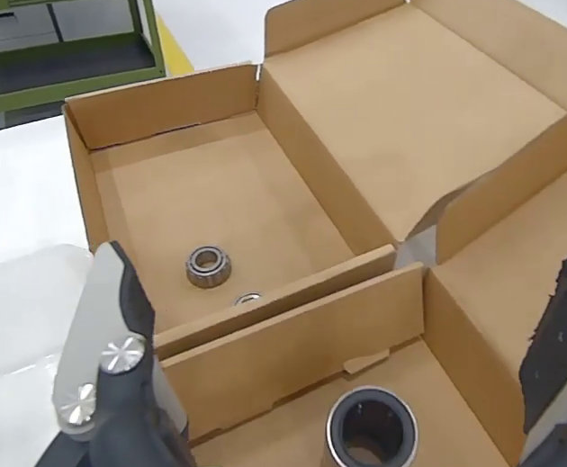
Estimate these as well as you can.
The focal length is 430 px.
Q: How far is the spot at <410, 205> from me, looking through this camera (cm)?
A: about 33.8 cm
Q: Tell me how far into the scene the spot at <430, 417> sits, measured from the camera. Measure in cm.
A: about 29.7 cm
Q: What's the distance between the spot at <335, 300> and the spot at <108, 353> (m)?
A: about 0.211 m
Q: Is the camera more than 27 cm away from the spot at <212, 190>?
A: yes
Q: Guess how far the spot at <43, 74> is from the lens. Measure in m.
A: about 1.555 m
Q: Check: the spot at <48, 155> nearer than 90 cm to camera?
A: yes
